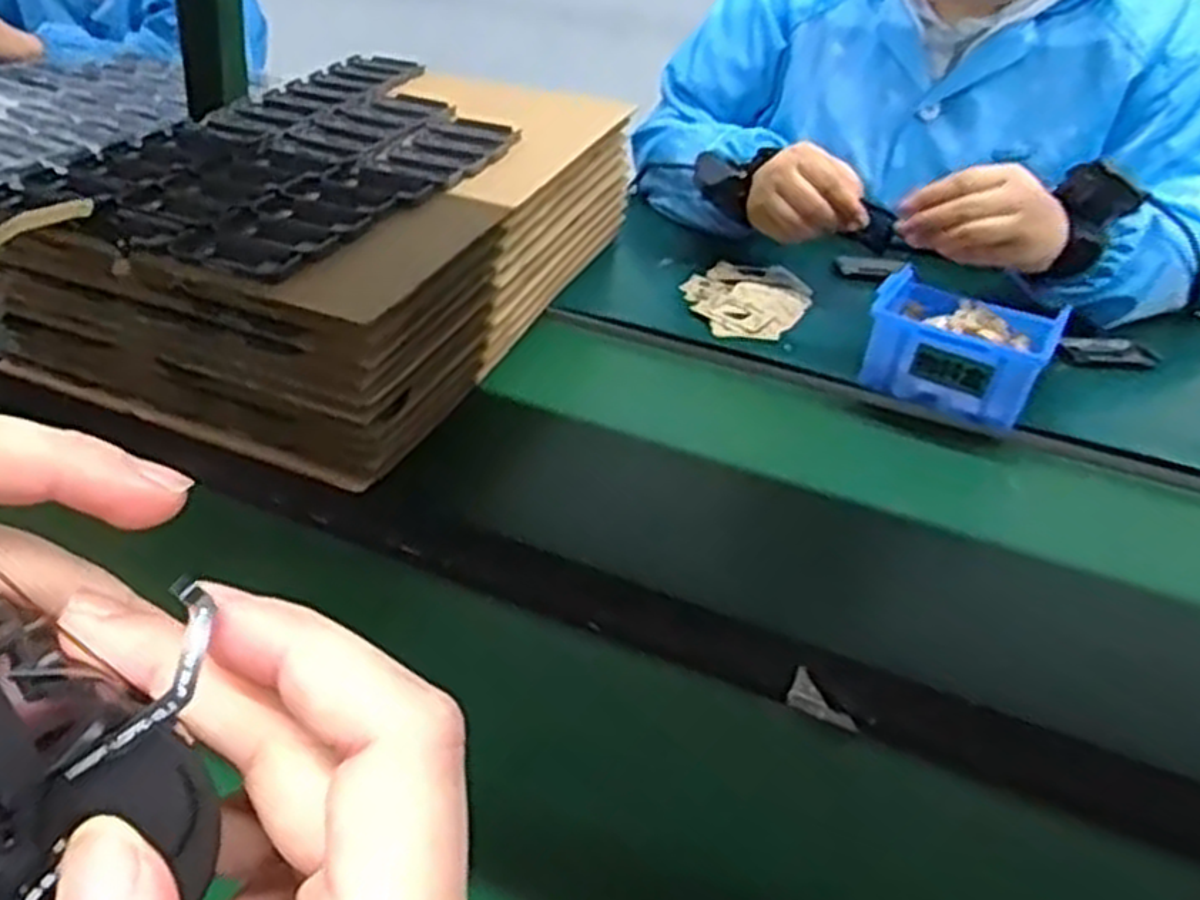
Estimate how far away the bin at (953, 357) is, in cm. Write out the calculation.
Opposite edges: (870, 308), (1052, 360)
Real span ≈ 14.5 cm
Apparent span = √((1052 - 870)² + (360 - 308)²) = 189 px
Focal length ≈ 1030 px
Distance from the camera = focal length · real span / apparent span = 1030 · 14.5 / 189 = 79.0 cm
